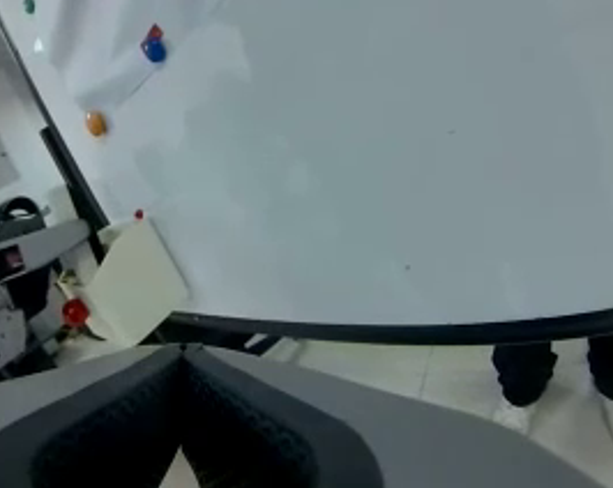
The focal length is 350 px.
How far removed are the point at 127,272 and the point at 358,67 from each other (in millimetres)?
298

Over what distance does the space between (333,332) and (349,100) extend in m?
0.193

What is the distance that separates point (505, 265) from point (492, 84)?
105 mm

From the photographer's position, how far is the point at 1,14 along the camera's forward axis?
0.284 meters

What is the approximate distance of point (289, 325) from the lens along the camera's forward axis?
13.20 inches

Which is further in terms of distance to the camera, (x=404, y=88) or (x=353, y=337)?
(x=353, y=337)

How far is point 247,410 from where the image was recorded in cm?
8.2

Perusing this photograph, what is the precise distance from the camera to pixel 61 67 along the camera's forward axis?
28.3 centimetres

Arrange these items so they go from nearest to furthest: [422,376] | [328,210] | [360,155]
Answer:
[360,155]
[328,210]
[422,376]

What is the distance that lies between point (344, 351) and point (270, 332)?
1323 millimetres

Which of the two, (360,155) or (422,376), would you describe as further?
(422,376)

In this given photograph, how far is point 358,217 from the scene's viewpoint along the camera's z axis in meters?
0.238

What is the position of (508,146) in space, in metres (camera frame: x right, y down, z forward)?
(0.105, -0.045, 0.173)

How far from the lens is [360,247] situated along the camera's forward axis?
25.1 centimetres

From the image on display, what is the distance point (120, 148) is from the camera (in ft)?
1.027

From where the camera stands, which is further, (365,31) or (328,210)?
(328,210)

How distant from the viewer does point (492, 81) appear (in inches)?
6.24

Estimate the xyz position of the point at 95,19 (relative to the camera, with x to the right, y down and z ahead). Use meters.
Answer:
(-0.179, -0.199, 0.227)

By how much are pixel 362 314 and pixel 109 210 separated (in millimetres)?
326

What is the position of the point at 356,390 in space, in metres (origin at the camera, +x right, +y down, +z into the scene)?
(0.014, 0.037, 0.092)

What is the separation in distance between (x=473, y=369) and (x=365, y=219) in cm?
121.2

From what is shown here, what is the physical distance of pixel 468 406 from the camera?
1.160 m

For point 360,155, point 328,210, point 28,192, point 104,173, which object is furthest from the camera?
point 28,192
